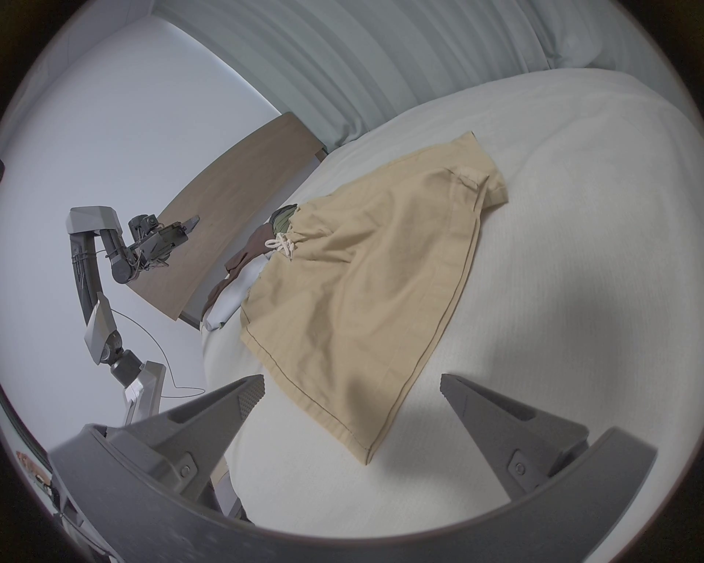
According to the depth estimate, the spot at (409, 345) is 13.2 cm from the camera.
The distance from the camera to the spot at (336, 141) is 116.2 cm.
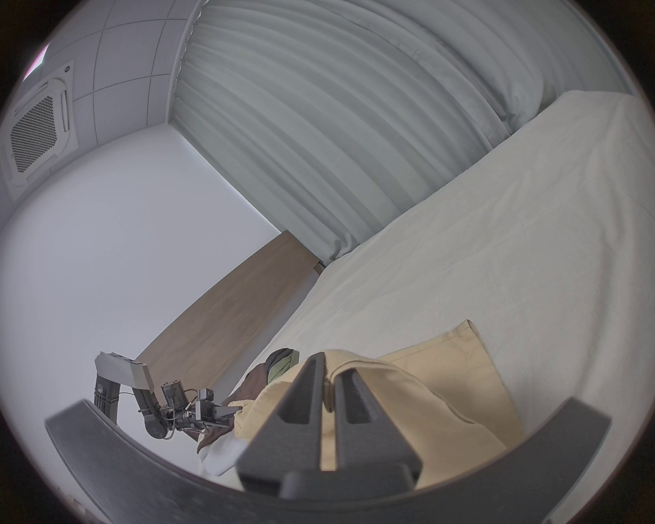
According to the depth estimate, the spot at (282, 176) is 118.0 cm from the camera.
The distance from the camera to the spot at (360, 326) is 42.9 cm.
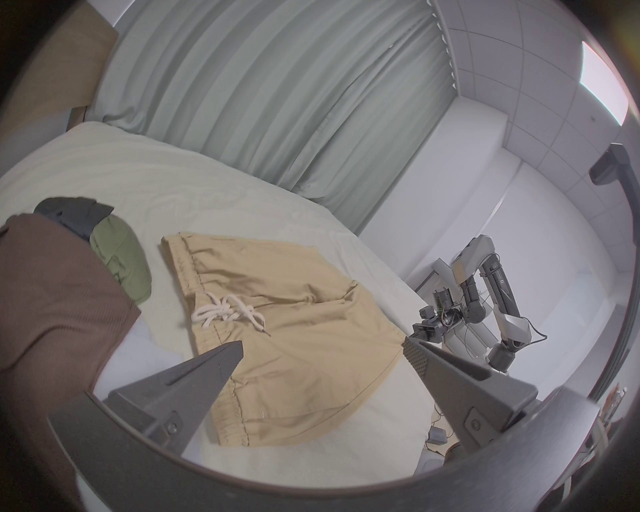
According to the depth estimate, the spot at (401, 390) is 29.2 cm from the camera.
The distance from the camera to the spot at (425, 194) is 187.4 cm.
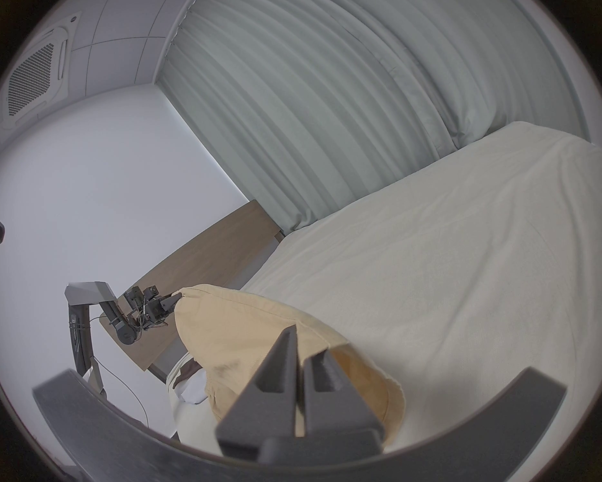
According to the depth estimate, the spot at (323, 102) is 85.1 cm from the camera.
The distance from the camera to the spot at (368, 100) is 75.4 cm.
